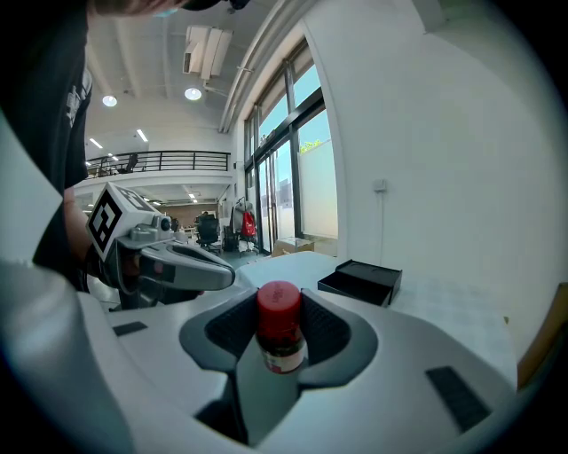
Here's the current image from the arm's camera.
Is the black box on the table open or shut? Open
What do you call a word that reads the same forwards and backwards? A word that reads the same in both directions is called a palindrome.
Looking at this photo, what's the depth of point 355,130 in m? 0.86
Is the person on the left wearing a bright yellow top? No, it's black
Kindly provide the distance between the small bottle near 280,326 and point 355,130. I need it in m. 1.28
which is nearer, point 256,252 or the small bottle near 280,326 small bottle near 280,326
Does point 369,114 appear deeper in the image than point 201,198? no
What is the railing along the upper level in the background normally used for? It keeps people from falling off the edge of the raised floor.
